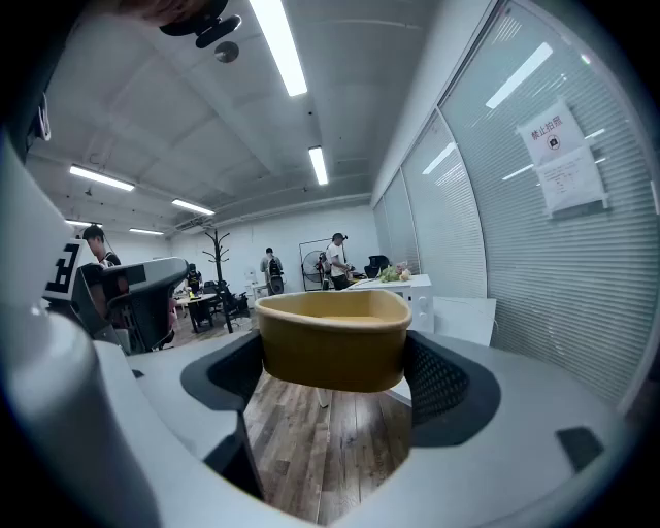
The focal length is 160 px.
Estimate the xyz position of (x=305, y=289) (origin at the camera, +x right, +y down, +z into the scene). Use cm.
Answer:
(-84.4, 95.1, 510.5)

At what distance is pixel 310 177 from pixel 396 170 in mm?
3061

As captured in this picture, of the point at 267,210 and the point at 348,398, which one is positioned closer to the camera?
the point at 348,398

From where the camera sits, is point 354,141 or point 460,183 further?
point 354,141

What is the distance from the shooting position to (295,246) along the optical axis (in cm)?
512.1

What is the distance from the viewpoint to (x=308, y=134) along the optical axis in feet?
9.613

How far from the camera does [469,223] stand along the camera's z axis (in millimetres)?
1108

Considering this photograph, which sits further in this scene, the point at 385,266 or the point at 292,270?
the point at 292,270

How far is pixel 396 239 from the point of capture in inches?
124.76

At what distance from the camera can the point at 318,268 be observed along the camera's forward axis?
4958 millimetres

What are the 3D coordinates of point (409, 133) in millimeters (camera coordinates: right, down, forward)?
(1039, -1680, 1587)

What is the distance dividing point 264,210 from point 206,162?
2.224 metres

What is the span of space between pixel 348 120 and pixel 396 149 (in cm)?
134.0

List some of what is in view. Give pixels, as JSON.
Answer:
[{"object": "container", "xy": [332, 335]}]

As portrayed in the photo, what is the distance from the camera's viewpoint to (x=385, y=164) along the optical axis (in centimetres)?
275.9

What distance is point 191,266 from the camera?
3.539m

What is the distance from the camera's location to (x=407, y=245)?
8.633 ft

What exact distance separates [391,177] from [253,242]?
4.831 m
